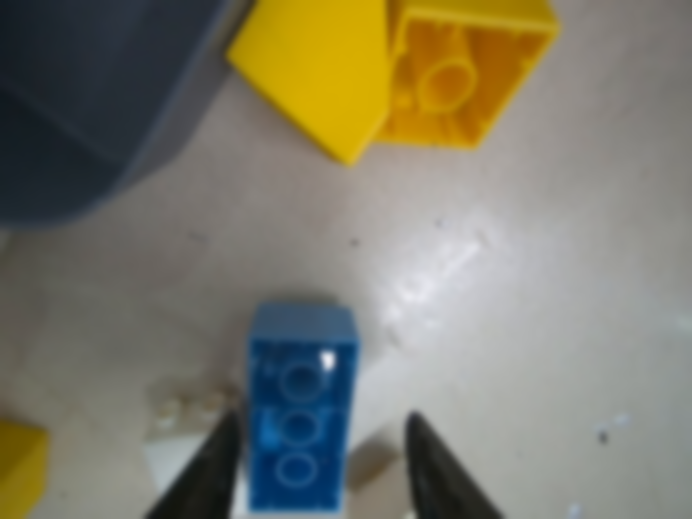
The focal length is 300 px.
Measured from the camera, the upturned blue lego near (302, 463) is 10 cm away.
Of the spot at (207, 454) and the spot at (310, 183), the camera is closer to the spot at (207, 454).
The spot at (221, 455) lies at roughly 7 cm from the camera.
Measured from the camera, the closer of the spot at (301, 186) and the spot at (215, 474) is the spot at (215, 474).
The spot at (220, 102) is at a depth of 8 cm.
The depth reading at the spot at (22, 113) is 7 cm.
